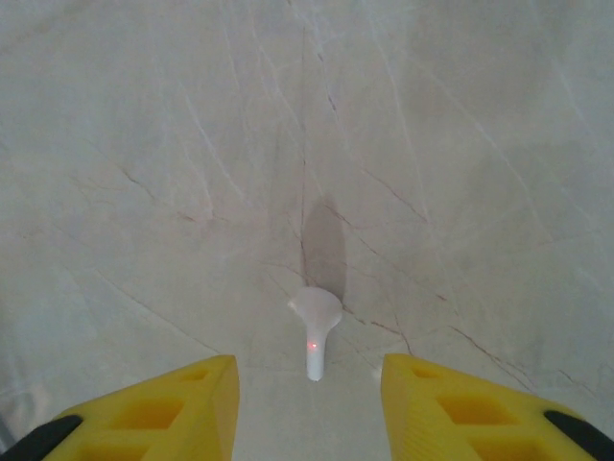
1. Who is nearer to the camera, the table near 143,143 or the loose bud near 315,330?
The loose bud
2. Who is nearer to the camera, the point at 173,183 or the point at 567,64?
The point at 567,64
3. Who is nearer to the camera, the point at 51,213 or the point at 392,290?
The point at 392,290
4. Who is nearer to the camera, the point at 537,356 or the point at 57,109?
The point at 537,356
